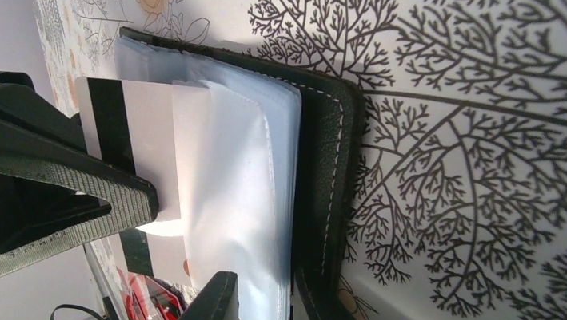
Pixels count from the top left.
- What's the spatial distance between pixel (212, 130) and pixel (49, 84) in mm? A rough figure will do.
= 588
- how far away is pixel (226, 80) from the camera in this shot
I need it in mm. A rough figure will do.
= 94
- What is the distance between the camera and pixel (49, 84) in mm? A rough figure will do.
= 548
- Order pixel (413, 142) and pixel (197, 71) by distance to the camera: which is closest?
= pixel (413, 142)
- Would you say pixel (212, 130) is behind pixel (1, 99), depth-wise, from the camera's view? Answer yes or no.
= no
